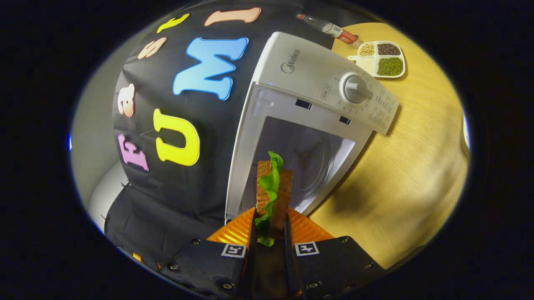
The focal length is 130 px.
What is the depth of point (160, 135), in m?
0.51
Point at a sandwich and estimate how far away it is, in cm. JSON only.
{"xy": [275, 176], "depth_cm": 12.4}
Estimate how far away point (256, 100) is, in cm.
13.5
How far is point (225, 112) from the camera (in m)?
0.52
